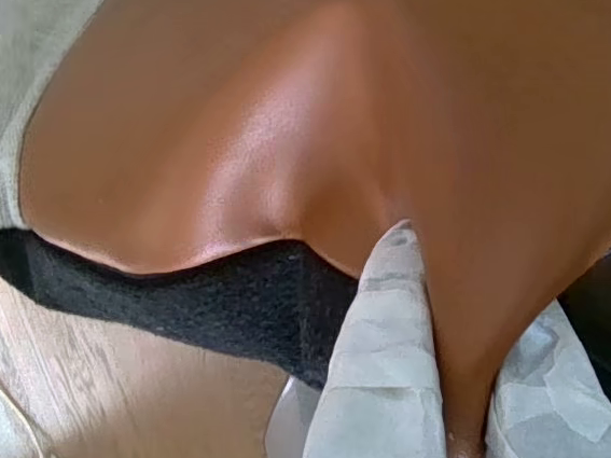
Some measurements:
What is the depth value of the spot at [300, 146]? Approximately 0.152 metres.
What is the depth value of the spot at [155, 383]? Approximately 1.160 metres.
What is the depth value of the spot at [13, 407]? Approximately 1.463 metres.
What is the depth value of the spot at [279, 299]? Approximately 0.166 metres.
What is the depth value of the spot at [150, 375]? Approximately 1.162 metres.
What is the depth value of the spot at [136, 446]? Approximately 1.243 metres.
